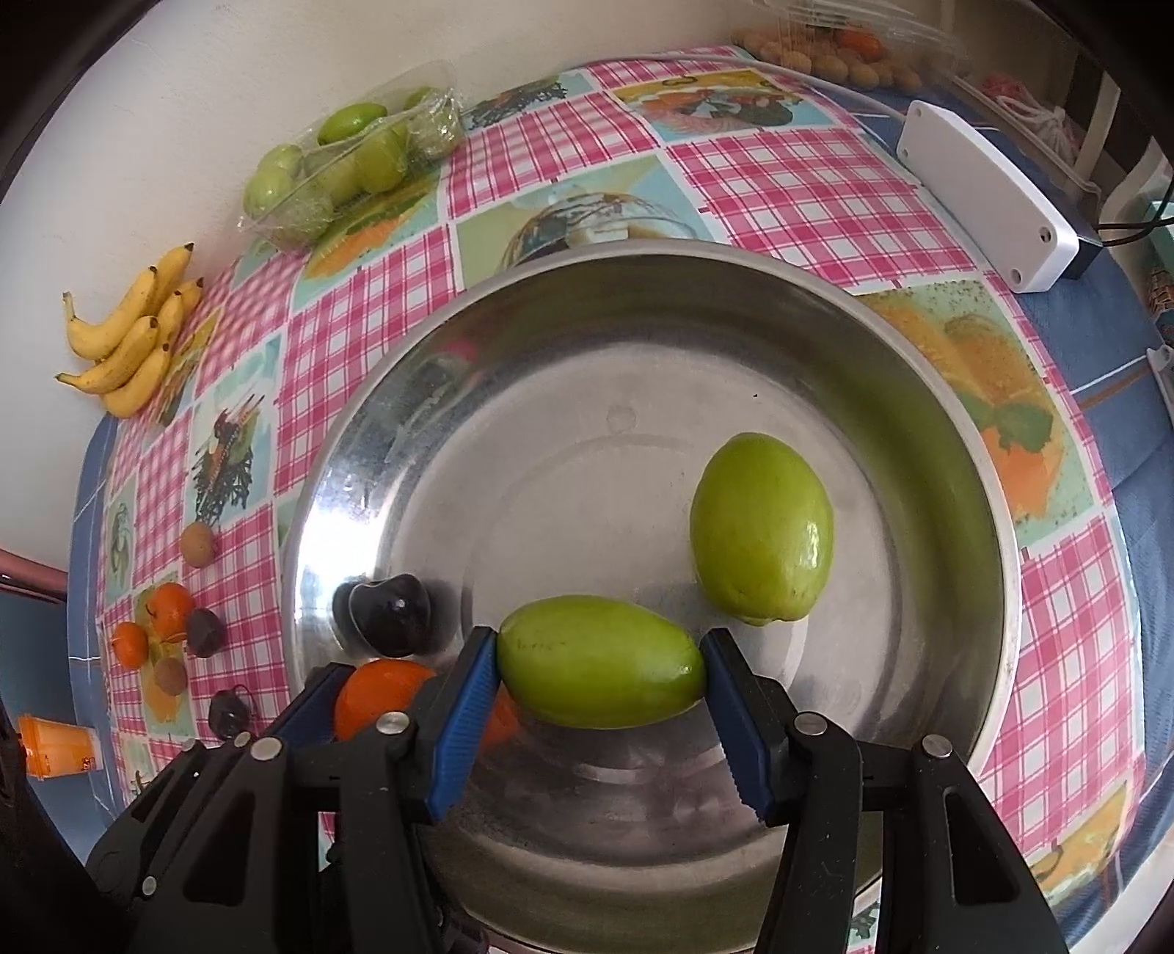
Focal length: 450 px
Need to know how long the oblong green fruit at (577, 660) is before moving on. About 5.4 cm, I think.
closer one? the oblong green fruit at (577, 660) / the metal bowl Looks like the oblong green fruit.
